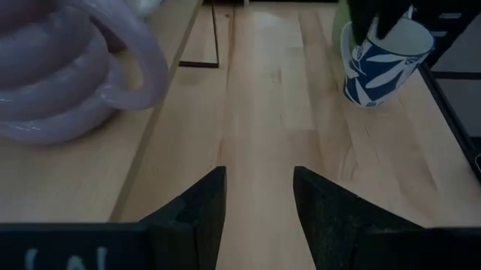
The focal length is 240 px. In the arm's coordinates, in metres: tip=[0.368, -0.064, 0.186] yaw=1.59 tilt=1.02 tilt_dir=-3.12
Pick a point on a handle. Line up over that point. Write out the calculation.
Handle: pixel (110, 11)
Going straight down, the gripper lands at: (252, 263)
Offset right in the image ≈ -0.069 m
Offset up in the image ≈ 0.057 m
Image right, in the arm's axes = (cos(yaw), sin(yaw)) = (cos(1.59), sin(1.59)) = (-0.019, 1.000)
Image up, in the arm's axes = (-sin(yaw), cos(yaw)) = (-1.000, -0.019)
Move = offset right × image right + offset up × image up = -0.069 × (-0.019, 1.000) + 0.057 × (-1.000, -0.019) = (-0.056, -0.070) m
Goal = tip + move = (0.368, -0.064) + (-0.056, -0.070) = (0.312, -0.134) m
Length of the move = √((-0.056)² + (-0.070)²) = 0.090 m
Lined up already (within 0.02 m)? 0.090 ≥ 0.02, so no
